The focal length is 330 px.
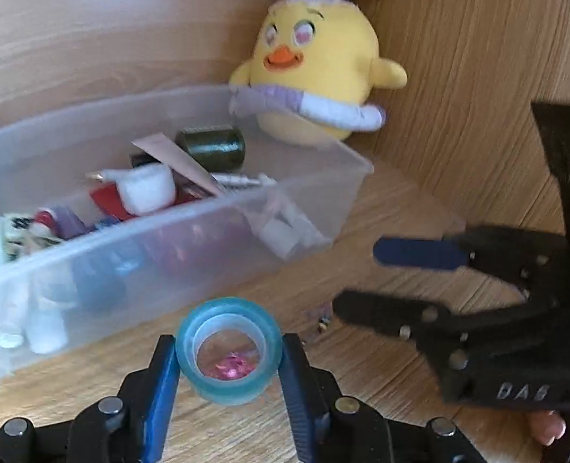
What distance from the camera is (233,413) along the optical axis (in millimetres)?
140

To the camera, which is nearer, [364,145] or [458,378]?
[458,378]

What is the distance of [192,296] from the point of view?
0.179 metres

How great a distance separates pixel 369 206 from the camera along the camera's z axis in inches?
12.07

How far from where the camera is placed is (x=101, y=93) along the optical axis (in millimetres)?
289

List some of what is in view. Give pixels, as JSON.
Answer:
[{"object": "clear plastic bin", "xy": [134, 231]}, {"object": "pink sparkly trinket", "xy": [230, 367]}]

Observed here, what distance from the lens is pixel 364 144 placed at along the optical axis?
0.418m

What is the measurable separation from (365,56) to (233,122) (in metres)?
0.149

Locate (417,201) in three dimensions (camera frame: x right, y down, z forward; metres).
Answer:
(0.147, -0.035, 0.339)

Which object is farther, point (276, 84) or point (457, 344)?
point (276, 84)

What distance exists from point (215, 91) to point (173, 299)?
0.624 ft

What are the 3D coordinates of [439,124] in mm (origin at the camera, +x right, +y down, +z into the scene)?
(176, -120, 324)

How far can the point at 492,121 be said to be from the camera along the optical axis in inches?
10.76

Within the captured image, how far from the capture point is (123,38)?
26.9cm

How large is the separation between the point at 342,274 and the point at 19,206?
0.866ft

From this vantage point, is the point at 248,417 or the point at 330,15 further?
the point at 330,15

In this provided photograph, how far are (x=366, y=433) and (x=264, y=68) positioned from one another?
1.087 feet

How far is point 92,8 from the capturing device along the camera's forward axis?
8.87 inches
